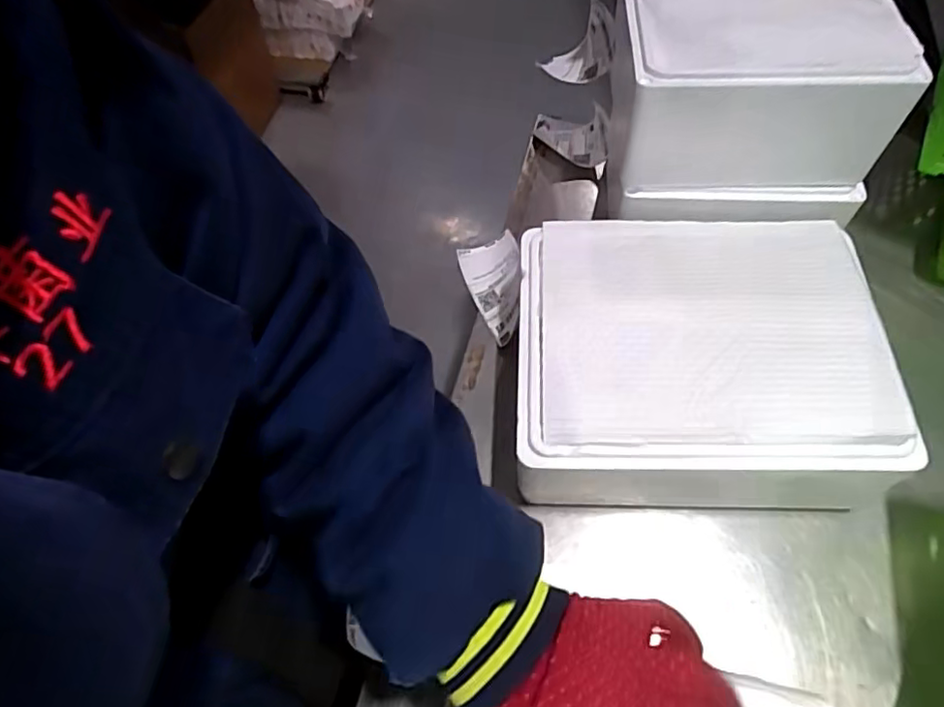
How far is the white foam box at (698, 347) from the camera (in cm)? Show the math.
Endpoints: (515, 430), (921, 432)
Actual size ≈ 36.0 cm
Size in pixels = sqrt((921 - 515)^2 + (432 - 430)^2) = 406 px
Focal length ≈ 610 px
Depth = focal length * actual size / size in pixels = 610 * 36.0 / 406 = 54.1 cm
